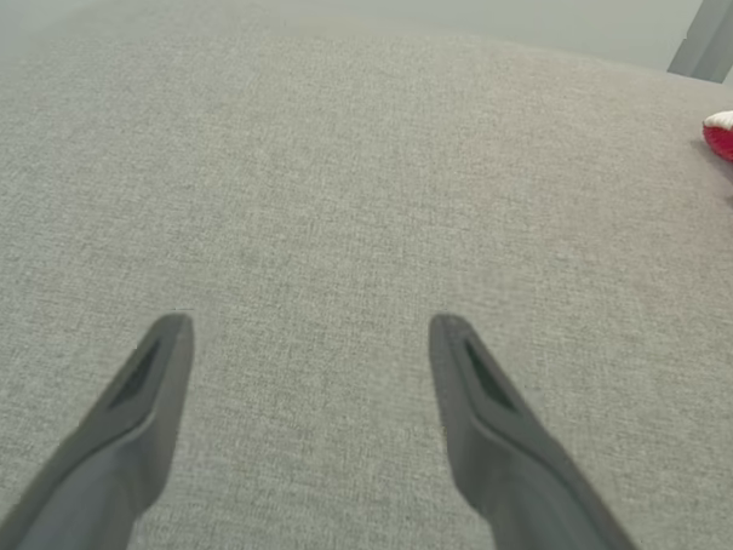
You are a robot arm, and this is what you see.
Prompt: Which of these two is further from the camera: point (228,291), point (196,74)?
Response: Point (196,74) is farther.

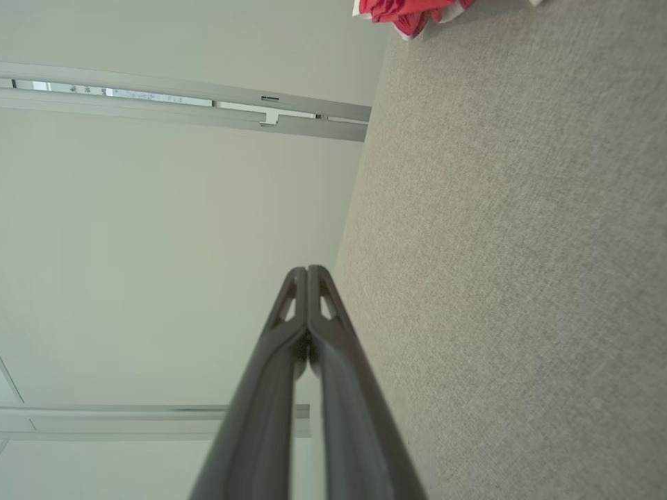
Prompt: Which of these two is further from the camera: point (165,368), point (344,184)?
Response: Point (165,368) is farther.

